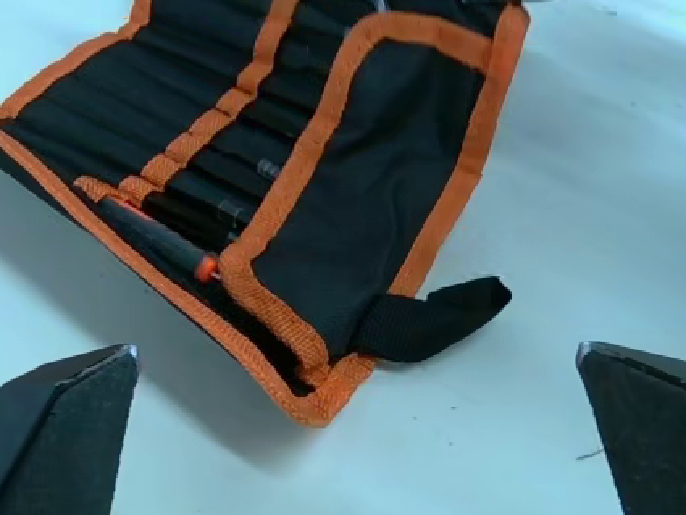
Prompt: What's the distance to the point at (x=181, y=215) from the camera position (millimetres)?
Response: 201 millimetres.

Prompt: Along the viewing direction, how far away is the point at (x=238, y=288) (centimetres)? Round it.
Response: 18 centimetres.

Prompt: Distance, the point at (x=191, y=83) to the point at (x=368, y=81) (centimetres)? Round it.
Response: 7 centimetres.

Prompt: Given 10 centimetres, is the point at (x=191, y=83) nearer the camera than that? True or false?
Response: False.

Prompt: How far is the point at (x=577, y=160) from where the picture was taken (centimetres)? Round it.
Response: 26 centimetres.

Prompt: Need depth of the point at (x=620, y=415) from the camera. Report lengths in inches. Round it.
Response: 4 inches.

